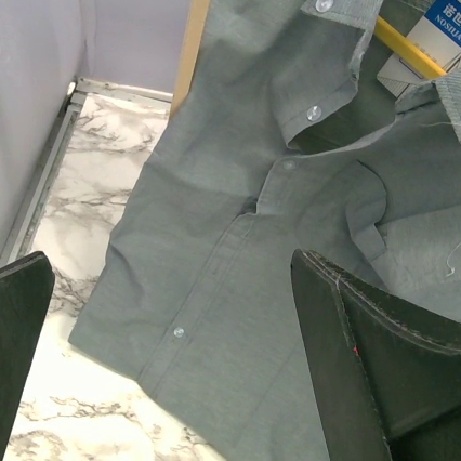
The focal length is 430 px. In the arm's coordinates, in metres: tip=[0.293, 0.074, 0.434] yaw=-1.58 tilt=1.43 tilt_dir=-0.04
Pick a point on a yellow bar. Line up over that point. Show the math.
Yellow bar: pixel (409, 52)
Where the gripper would land: (118, 406)
Offset right in the image: about 0.174 m
Offset up in the image: about 0.189 m
Image right, in the arm's axes = (cos(yaw), sin(yaw)) = (cos(-1.58), sin(-1.58)) = (-0.009, -1.000)
Image up, in the arm's axes = (-sin(yaw), cos(yaw)) = (1.000, -0.009)
Move = offset right * image right + offset up * image up = 0.174 * (-0.009, -1.000) + 0.189 * (1.000, -0.009) = (0.187, -0.176) m
Goal = tip + move = (0.293, 0.074) + (0.187, -0.176) = (0.480, -0.102) m
Length of the move = sqrt(0.187^2 + (-0.176)^2) = 0.257 m
Already lined up (within 0.02 m)? 0.257 >= 0.02, so no
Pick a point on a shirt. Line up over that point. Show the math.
Shirt: pixel (287, 153)
Where the gripper would land: (118, 406)
Offset right in the image: about 0.130 m
Offset up in the image: about 0.188 m
Image right, in the arm's axes = (cos(yaw), sin(yaw)) = (cos(-1.58), sin(-1.58)) = (-0.009, -1.000)
Image up, in the arm's axes = (-sin(yaw), cos(yaw)) = (1.000, -0.009)
Move = offset right * image right + offset up * image up = 0.130 * (-0.009, -1.000) + 0.188 * (1.000, -0.009) = (0.187, -0.132) m
Goal = tip + move = (0.293, 0.074) + (0.187, -0.132) = (0.480, -0.058) m
Length of the move = sqrt(0.187^2 + (-0.132)^2) = 0.229 m
Already lined up (within 0.02 m)? 0.229 >= 0.02, so no
